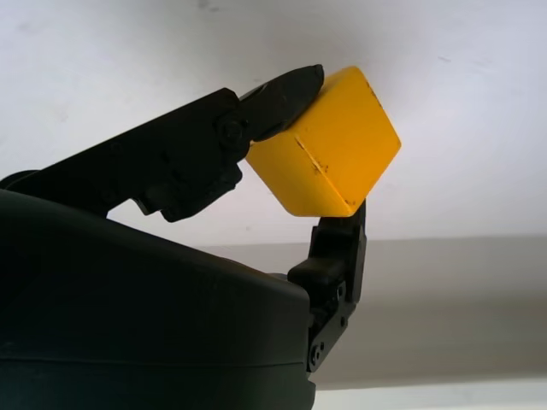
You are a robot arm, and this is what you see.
Pick the farther one: the surface at (431, 216) or the surface at (436, 319).
the surface at (436, 319)

Please tell me the depth of the surface at (485, 274) as seen from the camera. Use meters. Round it.
roughly 0.75 metres

When you look at this picture and think about how far things are from the camera, which would you say is nearer, the surface at (138, 121) or the surface at (404, 286)?
the surface at (138, 121)

